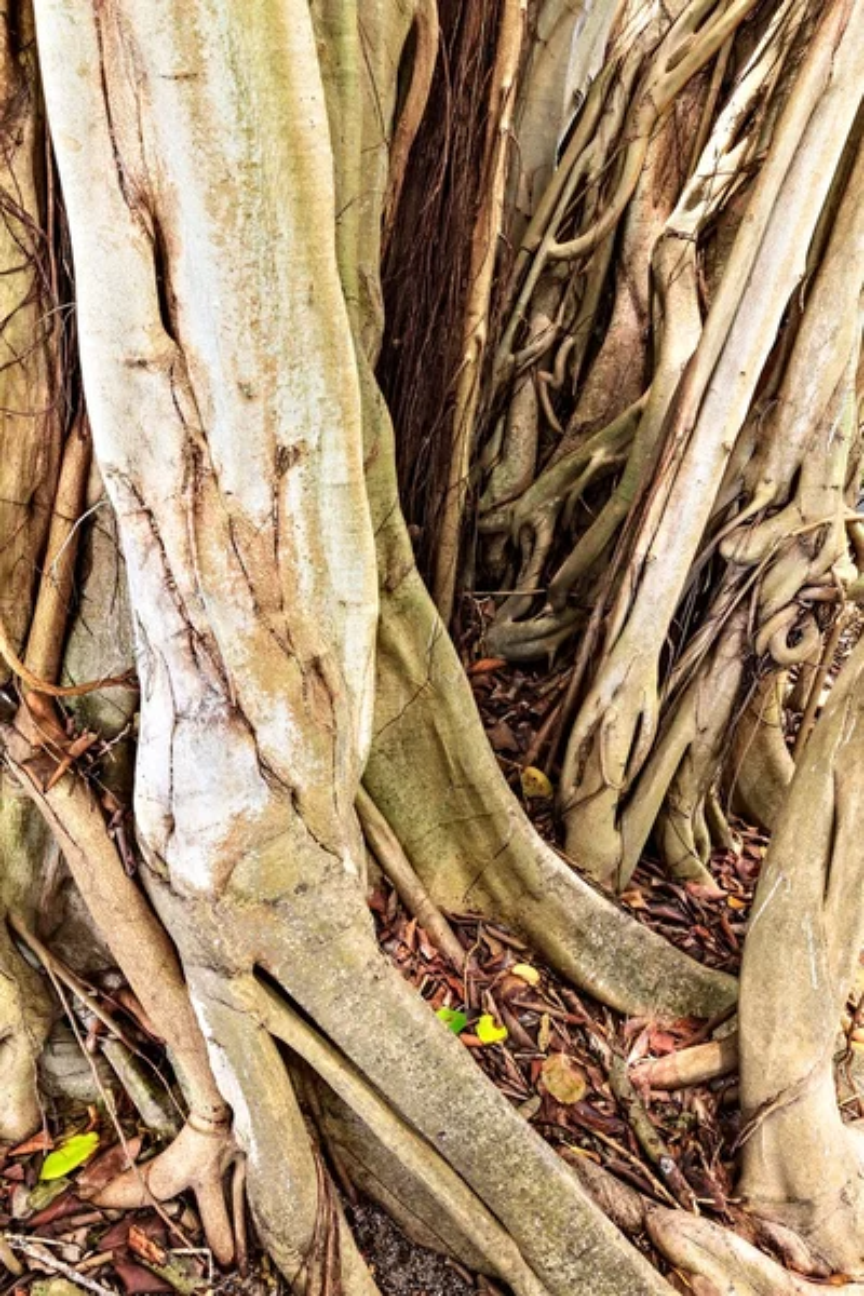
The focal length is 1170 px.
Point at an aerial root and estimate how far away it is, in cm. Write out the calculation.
Position in the image: (182, 1176)
Edge pixels: (113, 1180), (221, 1182)
Size in pixels = √((221 - 113)² + (1182 - 1180)²) = 108 px
True size ≈ 12.5 cm
Distance from the camera = focal length · true size / size in pixels = 1170 · 12.5 / 108 = 135.4 cm
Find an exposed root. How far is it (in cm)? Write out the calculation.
Position in the image: (407, 880)
Edge pixels: (357, 793), (461, 966)
Size in pixels = √((461 - 357)² + (966 - 793)²) = 202 px
True size ≈ 27.1 cm
Distance from the camera = focal length · true size / size in pixels = 1170 · 27.1 / 202 = 157.0 cm
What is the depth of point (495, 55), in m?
1.584
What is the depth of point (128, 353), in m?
1.088
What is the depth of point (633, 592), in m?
1.730
